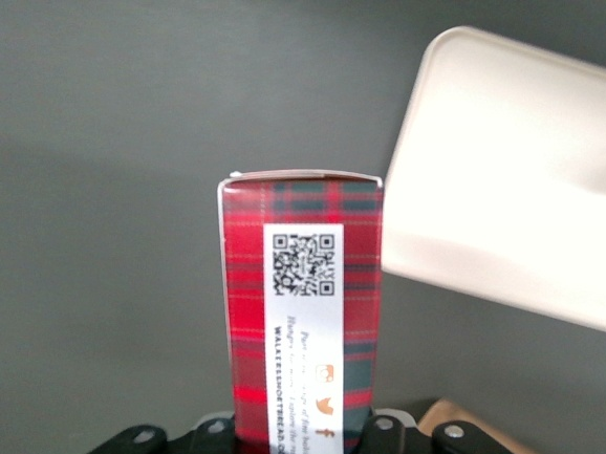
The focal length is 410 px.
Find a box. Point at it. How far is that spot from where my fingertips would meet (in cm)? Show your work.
Where the fingertips would meet: at (308, 387), depth ≈ 16.3 cm
Box: at (301, 231), depth ≈ 10.0 cm
Ahead = object depth - fingertip depth = 10.0 - 16.3 = -6.3 cm
Right of the fingertips ≈ 0.3 cm
Down from the fingertips ≈ -5.9 cm
Total distance = sqrt(ahead^2 + right^2 + down^2) = sqrt((-6.3)^2 + 0.3^2 + (-5.9)^2) = 8.6 cm
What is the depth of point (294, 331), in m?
0.104
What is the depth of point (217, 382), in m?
0.528
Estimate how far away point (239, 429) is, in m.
0.111
